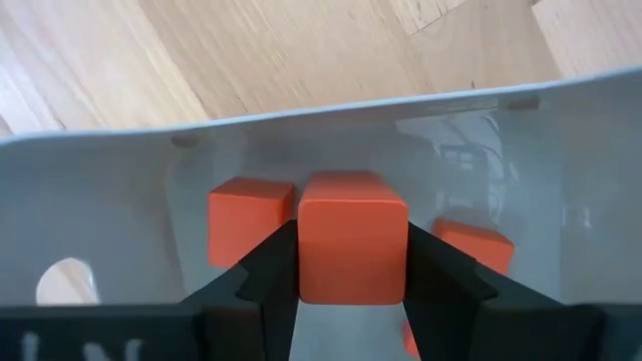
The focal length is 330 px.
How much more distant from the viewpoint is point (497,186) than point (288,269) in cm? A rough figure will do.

7 cm

